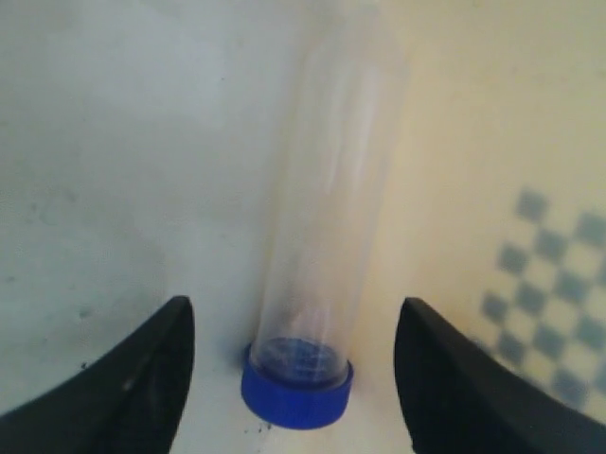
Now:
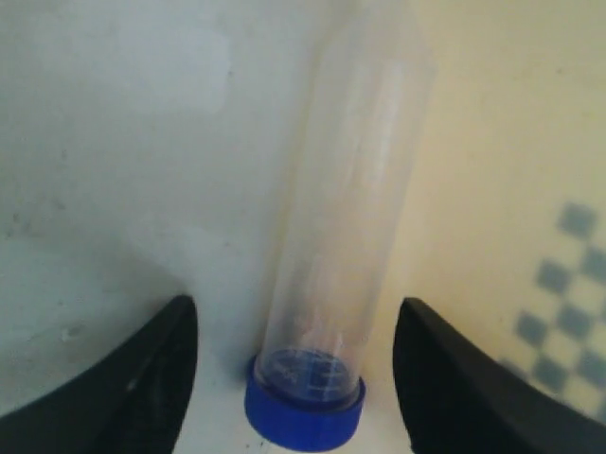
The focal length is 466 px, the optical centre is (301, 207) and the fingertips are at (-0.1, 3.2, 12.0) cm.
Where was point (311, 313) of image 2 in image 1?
[301, 301]
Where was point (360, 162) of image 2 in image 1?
[342, 160]
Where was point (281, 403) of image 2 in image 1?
[274, 383]
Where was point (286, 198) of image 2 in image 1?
[276, 194]
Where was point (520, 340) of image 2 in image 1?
[485, 319]
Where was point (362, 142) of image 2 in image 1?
[343, 141]
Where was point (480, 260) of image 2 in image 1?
[450, 247]
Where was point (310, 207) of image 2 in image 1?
[298, 203]
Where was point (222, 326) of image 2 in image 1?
[220, 316]
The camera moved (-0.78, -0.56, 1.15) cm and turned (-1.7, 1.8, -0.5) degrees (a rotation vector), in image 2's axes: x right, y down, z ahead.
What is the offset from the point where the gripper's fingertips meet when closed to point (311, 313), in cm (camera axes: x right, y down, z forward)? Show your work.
Match in image 1: (301, 301)
Lens distortion: small
With the camera's turn undone = (301, 301) rotated by (1.7, -1.8, 0.5) degrees = (286, 287)
Disparity in y = 287 - 313 = -26 px
Pixels from centre = 287 - 207 = 80 px
Depth = (focal length * move down - pixels from centre * move ahead) / disparity = (466 * (-0.56) - 80 * 1.15) / (-26) = (-260.96 - 92) / (-26) = -352.96 / (-26) = 13.6 cm
Right of the camera = (x - centre x) * depth / focal length = (311 - 301) * 13.6 / 466 = 0.3 cm
Down from the camera = (y - centre y) * depth / focal length = (313 - 207) * 13.6 / 466 = 3.1 cm
Offset = (right, down, depth) - fingertips = (0.3, 3.1, 13.6) - (-0.1, 3.2, 12.0) = (0.4, -0.1, 1.6) cm
Is that point where the fingertips would close? no
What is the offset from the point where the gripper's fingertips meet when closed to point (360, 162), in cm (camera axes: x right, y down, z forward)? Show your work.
Match in image 1: (342, 160)
Lens distortion: small
With the camera's turn undone = (342, 160) rotated by (1.7, -1.8, 0.5) degrees = (328, 146)
Disparity in x = 328 - 360 = -32 px
Pixels from centre = 328 - 301 = 27 px
Depth = (focal length * move right - pixels from centre * move ahead) / disparity = (466 * (-0.78) - 27 * 1.15) / (-32) = (-363.48 - 31.05) / (-32) = -394.53 / (-32) = 12.3 cm
Right of the camera = (x - centre x) * depth / focal length = (360 - 301) * 12.3 / 466 = 1.6 cm
Down from the camera = (y - centre y) * depth / focal length = (162 - 207) * 12.3 / 466 = -1.2 cm
Offset = (right, down, depth) - fingertips = (1.6, -1.2, 12.3) - (-0.1, 3.2, 12.0) = (1.7, -4.4, 0.3) cm
Is that point where the fingertips would close? no
